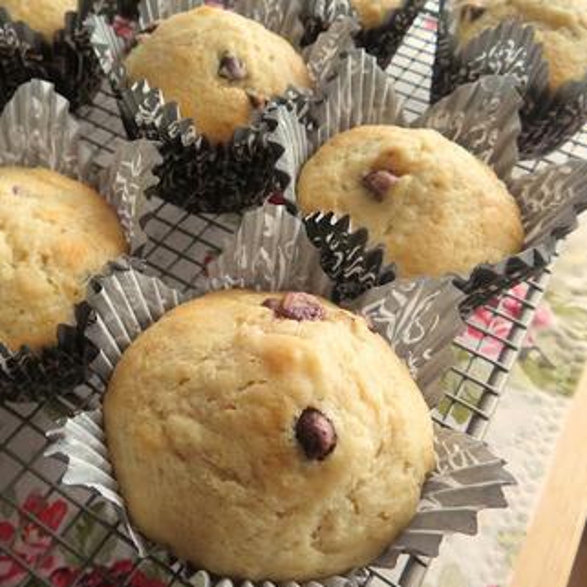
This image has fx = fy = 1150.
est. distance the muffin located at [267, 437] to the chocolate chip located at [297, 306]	34 mm
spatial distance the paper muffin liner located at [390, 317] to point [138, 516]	75 mm
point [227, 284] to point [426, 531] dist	77 mm
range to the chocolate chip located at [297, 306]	252 mm
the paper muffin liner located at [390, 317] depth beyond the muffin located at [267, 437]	35 mm
